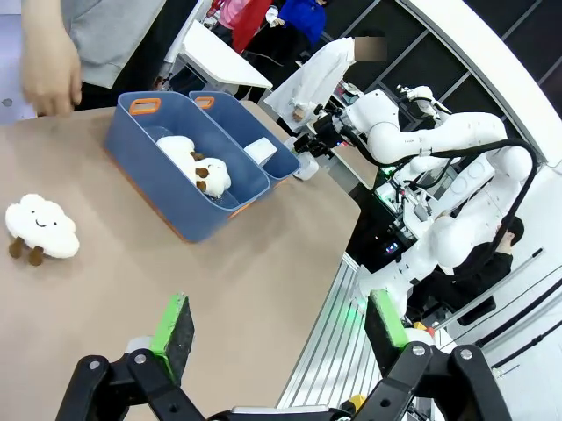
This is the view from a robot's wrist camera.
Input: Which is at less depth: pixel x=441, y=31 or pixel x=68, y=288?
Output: Pixel x=68, y=288.
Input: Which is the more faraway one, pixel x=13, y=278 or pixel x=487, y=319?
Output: Pixel x=487, y=319.
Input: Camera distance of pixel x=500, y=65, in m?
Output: 3.03 m.
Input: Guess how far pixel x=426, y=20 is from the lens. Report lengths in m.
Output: 3.35 m.
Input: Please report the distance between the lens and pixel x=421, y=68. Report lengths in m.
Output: 3.68 m.
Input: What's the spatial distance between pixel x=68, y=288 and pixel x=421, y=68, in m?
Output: 4.49 m.
